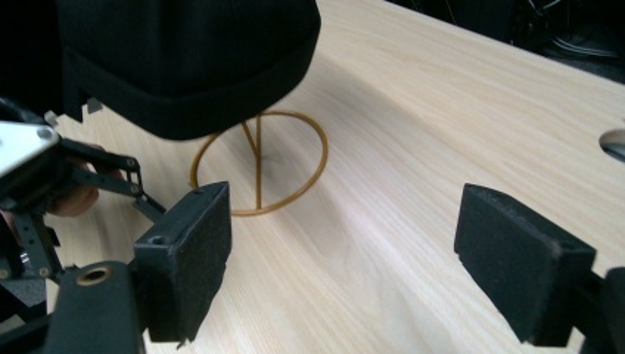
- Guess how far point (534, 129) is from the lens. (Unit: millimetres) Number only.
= 317
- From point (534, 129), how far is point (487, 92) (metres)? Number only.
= 0.071
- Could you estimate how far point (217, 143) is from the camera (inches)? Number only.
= 15.7
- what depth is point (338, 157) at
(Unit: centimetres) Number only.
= 34.4
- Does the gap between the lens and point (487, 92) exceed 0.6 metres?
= No.
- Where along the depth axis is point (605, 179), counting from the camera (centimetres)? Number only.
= 26.9
